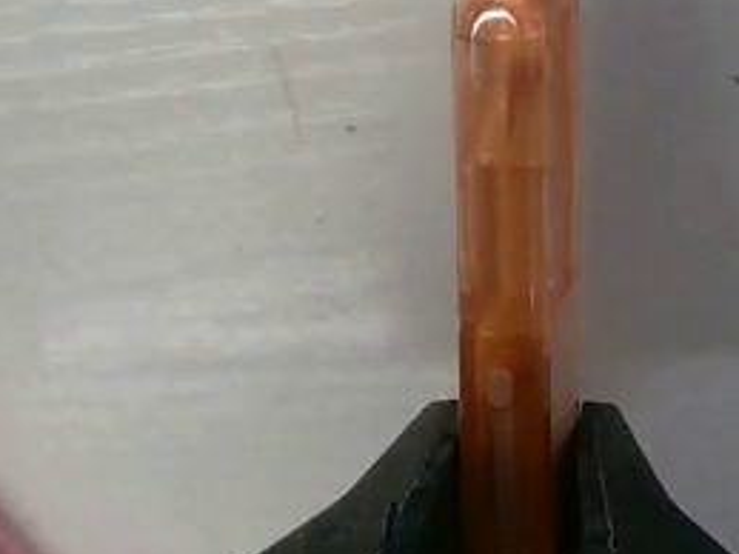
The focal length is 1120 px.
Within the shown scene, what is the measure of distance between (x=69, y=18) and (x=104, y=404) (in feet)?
0.181

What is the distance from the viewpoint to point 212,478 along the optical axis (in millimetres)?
172

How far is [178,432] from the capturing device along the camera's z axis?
0.557 feet

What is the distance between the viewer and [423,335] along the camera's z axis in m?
0.158

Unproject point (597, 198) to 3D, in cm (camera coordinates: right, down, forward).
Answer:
(3.0, -1.0, 14.6)

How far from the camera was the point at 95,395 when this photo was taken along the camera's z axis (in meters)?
0.169

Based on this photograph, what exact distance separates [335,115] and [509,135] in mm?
35

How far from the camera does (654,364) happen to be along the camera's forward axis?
0.154 meters

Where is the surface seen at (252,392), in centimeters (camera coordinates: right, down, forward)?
(-1.6, 1.7, 16.5)

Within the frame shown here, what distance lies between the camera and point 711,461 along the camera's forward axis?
159 millimetres

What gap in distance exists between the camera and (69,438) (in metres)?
0.173

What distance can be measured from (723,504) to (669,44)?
2.75 inches

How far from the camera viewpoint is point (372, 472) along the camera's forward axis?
0.119 meters

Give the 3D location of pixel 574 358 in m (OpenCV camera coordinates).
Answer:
(0.025, 0.010, 0.135)

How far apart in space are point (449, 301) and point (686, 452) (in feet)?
0.137

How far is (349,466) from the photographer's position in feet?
0.552
